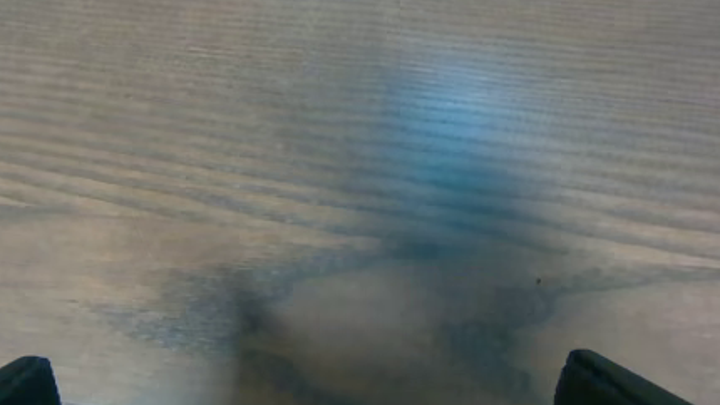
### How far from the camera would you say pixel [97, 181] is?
Its depth is about 20.5 centimeters.

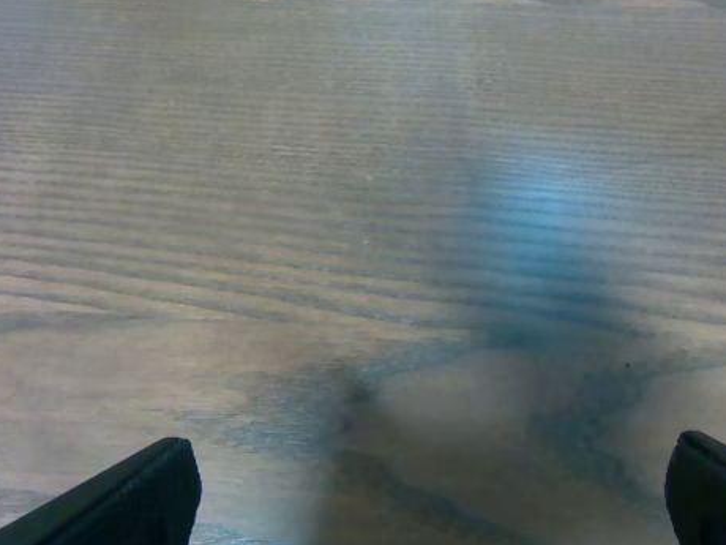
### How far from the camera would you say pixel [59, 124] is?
Its depth is about 25.4 centimeters.

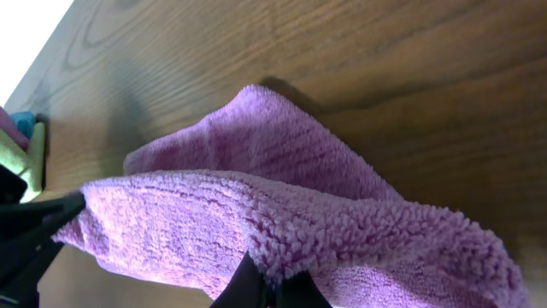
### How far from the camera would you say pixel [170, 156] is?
Its depth is about 22.8 centimeters.

